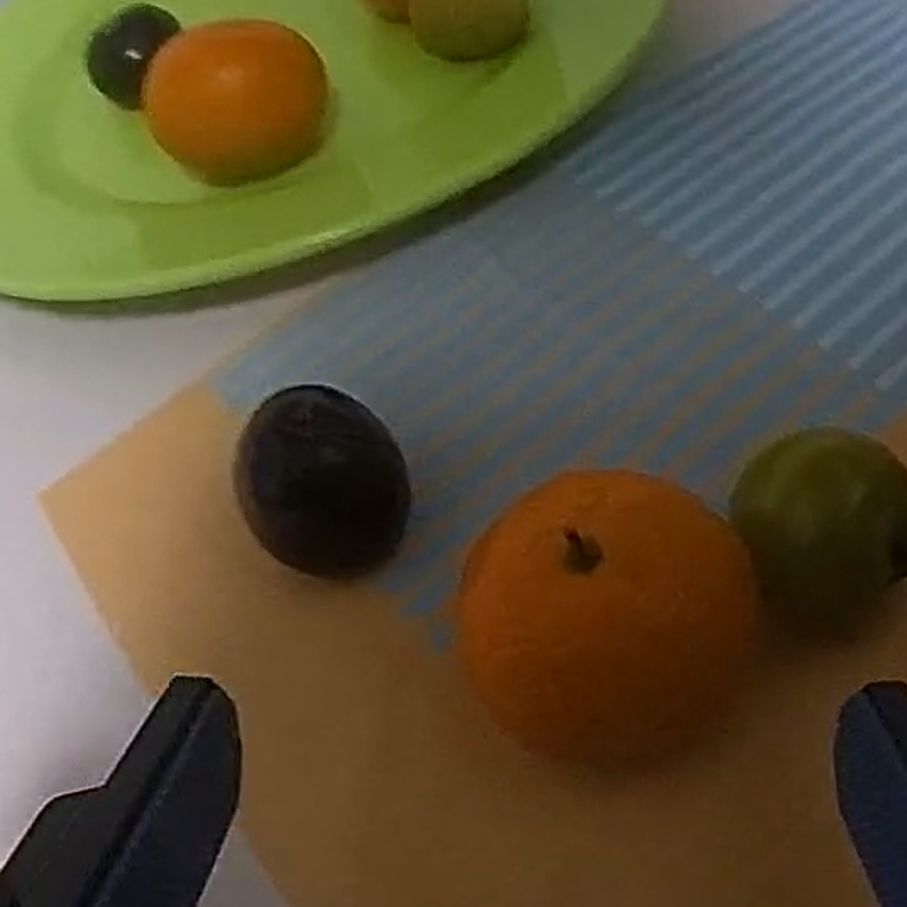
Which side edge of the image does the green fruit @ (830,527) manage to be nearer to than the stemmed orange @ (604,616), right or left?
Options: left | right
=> right
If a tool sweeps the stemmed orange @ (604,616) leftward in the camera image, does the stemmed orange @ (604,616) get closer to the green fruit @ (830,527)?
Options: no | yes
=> no
